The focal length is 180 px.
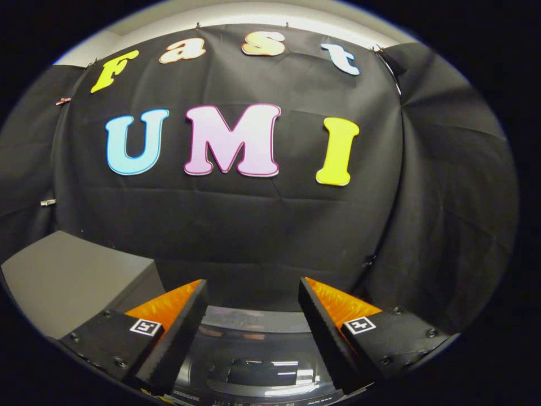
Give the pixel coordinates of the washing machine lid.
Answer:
(251, 366)

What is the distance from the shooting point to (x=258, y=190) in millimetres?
646

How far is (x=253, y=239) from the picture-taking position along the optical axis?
691 mm

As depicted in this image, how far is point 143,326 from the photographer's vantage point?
0.052 metres

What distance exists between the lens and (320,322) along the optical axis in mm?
84

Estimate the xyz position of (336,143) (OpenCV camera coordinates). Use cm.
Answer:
(25.4, -25.8, 63.7)

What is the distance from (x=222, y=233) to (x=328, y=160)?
50.3 centimetres

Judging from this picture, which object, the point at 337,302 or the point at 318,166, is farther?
the point at 318,166

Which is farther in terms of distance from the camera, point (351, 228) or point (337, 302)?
point (351, 228)

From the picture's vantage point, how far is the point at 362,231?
0.760 m

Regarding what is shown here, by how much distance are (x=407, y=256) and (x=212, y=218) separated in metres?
0.887

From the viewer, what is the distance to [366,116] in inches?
24.54

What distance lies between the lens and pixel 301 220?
69.7 cm

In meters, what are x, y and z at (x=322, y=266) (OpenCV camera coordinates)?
(0.242, 0.325, 0.770)

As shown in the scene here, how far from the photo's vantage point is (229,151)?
0.596m

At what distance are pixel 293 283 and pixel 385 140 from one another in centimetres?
85.4

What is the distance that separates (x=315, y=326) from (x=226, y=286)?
2.493ft
